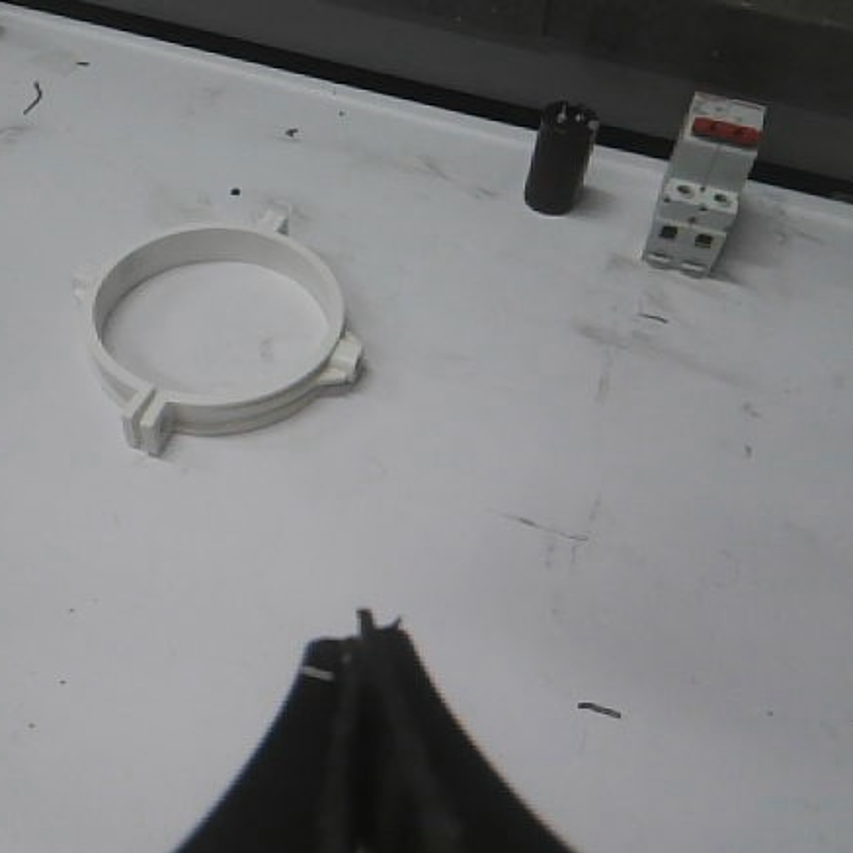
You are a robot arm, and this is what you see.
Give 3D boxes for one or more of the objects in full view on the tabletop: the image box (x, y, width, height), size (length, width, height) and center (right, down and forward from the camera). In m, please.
1. white plastic ring: [86, 213, 277, 242]; [0.124, 0.121, 0.020]; [-0.098, -0.050, 0.451] m

